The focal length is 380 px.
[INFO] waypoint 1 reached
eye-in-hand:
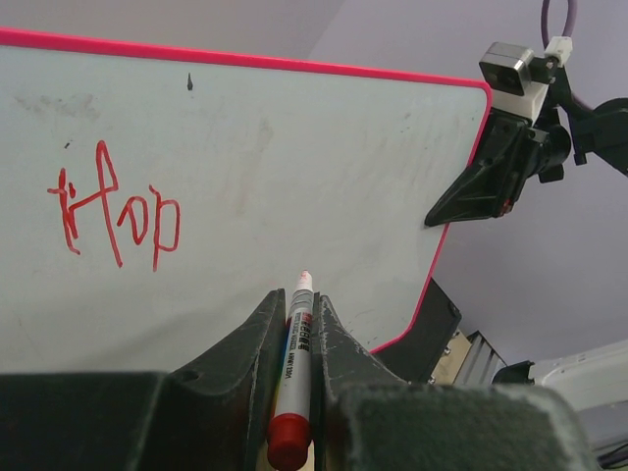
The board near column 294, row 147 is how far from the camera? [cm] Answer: About 23.7 cm
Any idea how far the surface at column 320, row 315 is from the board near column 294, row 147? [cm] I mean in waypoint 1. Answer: About 14.3 cm
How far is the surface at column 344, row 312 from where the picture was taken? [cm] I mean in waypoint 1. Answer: About 35.2 cm
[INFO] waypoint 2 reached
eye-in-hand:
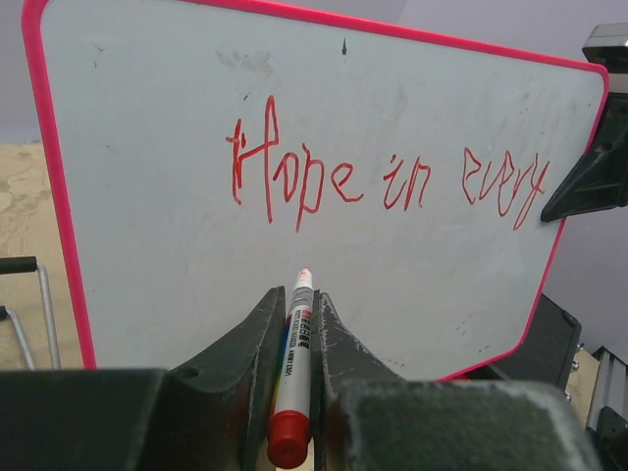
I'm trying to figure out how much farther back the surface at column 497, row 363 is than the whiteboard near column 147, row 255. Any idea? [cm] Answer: About 23.7 cm
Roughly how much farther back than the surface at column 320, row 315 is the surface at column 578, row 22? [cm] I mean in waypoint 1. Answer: About 49.4 cm
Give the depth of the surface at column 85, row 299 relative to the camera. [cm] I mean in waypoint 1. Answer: About 20.1 cm
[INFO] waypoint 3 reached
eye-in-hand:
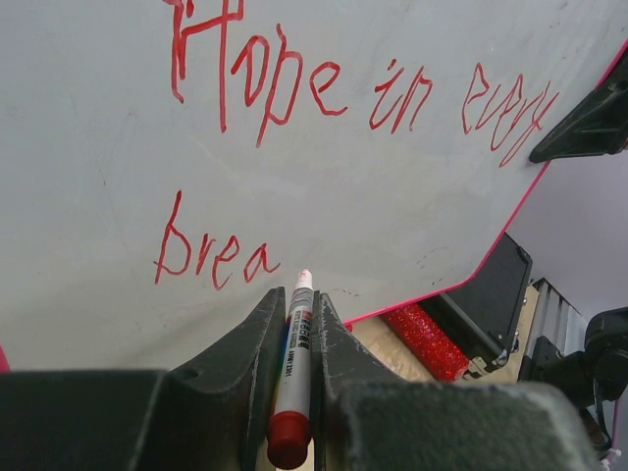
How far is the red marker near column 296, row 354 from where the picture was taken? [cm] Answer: About 10.3 cm
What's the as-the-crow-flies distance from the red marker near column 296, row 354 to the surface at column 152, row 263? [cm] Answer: About 11.9 cm
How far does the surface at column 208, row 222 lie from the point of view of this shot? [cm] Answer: About 19.4 cm
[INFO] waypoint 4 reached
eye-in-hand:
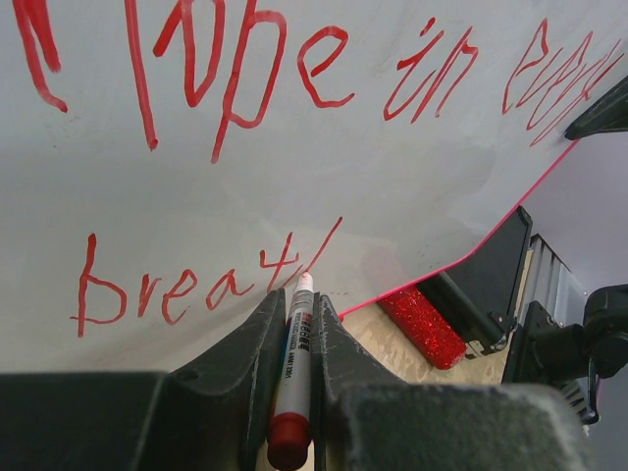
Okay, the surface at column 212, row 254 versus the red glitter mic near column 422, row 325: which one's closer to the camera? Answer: The surface at column 212, row 254
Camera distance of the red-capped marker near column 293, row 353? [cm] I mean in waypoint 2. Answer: About 10.8 cm
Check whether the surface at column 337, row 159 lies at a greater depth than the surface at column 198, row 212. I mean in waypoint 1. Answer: Yes
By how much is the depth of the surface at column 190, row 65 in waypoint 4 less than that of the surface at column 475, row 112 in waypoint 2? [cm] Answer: 17.9 cm
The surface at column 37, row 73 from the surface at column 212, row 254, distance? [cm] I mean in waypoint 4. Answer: About 8.6 cm
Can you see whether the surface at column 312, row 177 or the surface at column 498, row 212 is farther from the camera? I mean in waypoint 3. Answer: The surface at column 498, row 212
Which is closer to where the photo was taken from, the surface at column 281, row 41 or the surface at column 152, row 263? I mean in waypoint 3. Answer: The surface at column 281, row 41
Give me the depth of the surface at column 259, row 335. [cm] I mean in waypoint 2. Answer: About 9.8 cm
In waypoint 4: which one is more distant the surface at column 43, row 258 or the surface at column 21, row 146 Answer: The surface at column 43, row 258
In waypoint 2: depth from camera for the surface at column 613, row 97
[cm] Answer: About 34.7 cm
